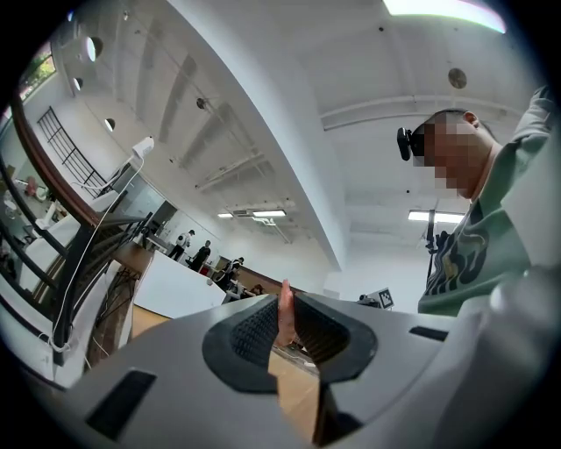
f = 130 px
3D distance between the spot at x=265, y=203 and the spot at x=380, y=134 ... 3.48 m
the spot at x=296, y=247 depth from viewpoint ... 4.27 m
the spot at x=343, y=185 range from camera ... 2.45 m
the spot at x=212, y=193 distance from viewpoint ... 5.22 m
the spot at x=244, y=122 depth value ... 0.92 m
depth of the spot at x=380, y=134 ... 1.44 m
